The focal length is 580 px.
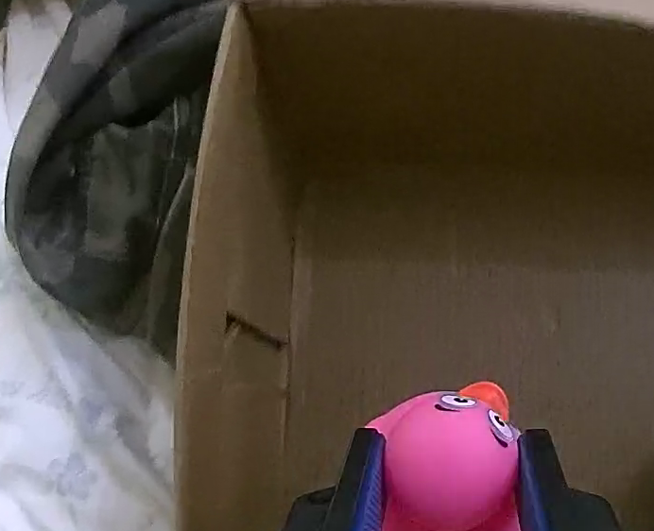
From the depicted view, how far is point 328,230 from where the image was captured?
0.24 meters

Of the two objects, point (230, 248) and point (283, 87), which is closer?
point (230, 248)

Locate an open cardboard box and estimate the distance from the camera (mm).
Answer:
(599, 104), 175 mm

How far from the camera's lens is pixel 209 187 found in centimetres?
14.0

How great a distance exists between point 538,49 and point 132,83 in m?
0.17

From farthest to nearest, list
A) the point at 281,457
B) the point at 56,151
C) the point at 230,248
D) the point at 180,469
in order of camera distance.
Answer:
the point at 56,151, the point at 281,457, the point at 230,248, the point at 180,469

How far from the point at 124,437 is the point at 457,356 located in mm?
142

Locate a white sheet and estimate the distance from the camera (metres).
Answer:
(13, 406), 0.241 metres

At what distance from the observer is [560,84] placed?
0.551 feet

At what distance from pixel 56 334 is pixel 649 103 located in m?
0.26

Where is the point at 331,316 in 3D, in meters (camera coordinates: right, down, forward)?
(0.002, 0.020, 0.230)

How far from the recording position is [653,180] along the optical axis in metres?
0.23

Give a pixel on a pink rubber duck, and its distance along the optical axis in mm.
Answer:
[448,491], 103 mm

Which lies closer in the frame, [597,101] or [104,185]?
[597,101]

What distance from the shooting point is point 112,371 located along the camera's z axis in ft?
0.80

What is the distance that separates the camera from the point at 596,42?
14.3 cm

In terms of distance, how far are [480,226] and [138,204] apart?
0.456ft

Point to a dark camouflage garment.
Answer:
(117, 142)

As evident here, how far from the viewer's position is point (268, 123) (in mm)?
186

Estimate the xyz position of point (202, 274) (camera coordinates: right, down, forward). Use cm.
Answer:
(-3.0, 0.2, 13.7)

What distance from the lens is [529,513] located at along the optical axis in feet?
0.30
